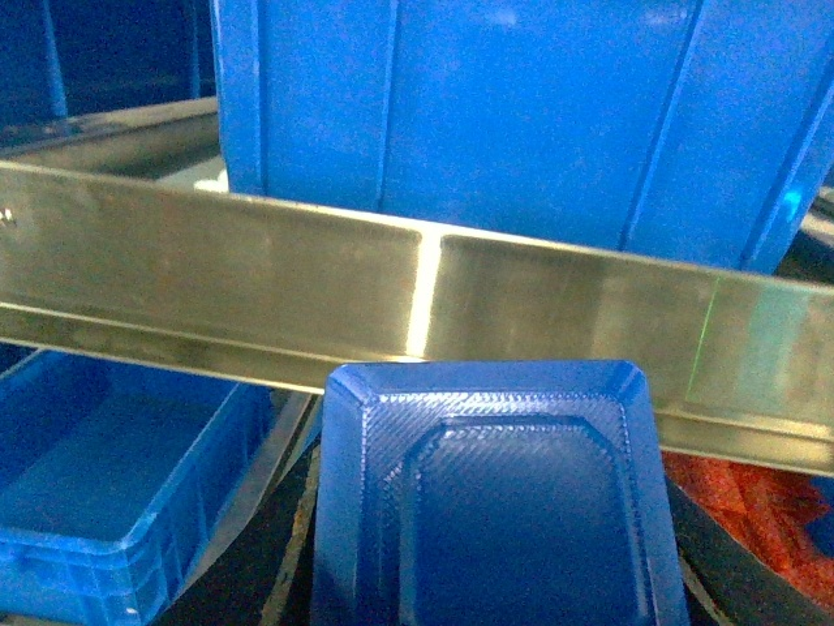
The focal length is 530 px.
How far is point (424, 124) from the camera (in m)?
0.272
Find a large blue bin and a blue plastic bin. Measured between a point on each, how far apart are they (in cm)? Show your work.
Large blue bin: pixel (647, 127), depth ≈ 26.3 cm
Blue plastic bin: pixel (493, 492), depth ≈ 6.6 cm
Difference in the image plane ≈ 15.7 cm
Depth difference = 26.3 - 6.6 = 19.7 cm
Total distance = √(difference in the image plane² + depth difference²) = √(15.7² + 19.7²) = 25.2 cm
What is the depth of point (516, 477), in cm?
6.6
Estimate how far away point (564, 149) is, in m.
0.271
